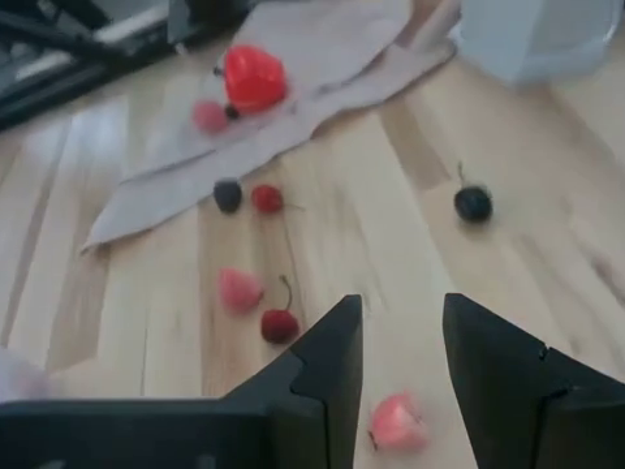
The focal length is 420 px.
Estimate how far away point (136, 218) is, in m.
0.377
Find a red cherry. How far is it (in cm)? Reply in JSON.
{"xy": [267, 197], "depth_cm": 33.3}
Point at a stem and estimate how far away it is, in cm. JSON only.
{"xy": [285, 280], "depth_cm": 30.4}
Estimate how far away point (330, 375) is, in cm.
6.4
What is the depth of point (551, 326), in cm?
23.5
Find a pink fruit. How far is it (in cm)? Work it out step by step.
Position in the image: (397, 429)
Endpoints: (371, 437), (420, 415)
Apparent size = √((420 - 371)² + (437 - 415)²) = 54 px
True size ≈ 3.0 cm
Distance = focal length × true size / apparent size = 420 × 3.0 / 54 = 23.3 cm
